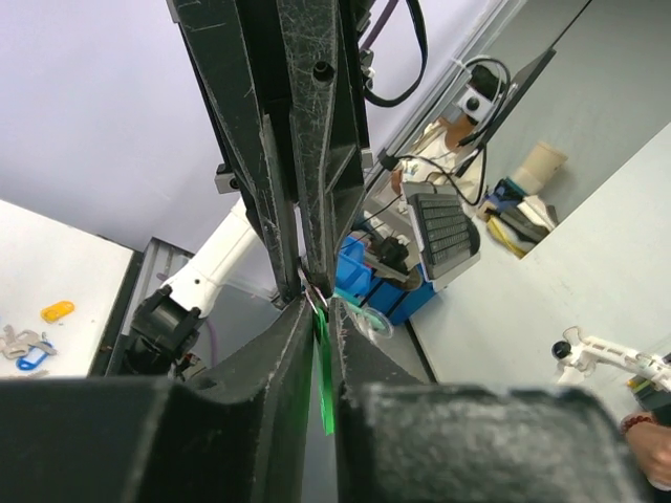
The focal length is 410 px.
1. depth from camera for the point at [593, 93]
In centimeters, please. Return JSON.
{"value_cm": 277}
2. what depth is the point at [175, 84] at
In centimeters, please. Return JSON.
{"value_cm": 66}
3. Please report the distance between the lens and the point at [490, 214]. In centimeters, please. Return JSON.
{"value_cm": 276}
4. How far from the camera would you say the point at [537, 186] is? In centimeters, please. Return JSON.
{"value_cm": 269}
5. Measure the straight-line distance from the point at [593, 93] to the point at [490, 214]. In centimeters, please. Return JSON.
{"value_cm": 109}
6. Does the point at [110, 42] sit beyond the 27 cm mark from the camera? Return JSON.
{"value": true}
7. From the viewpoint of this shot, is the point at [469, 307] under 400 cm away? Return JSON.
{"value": true}
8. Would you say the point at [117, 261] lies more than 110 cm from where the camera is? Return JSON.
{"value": false}
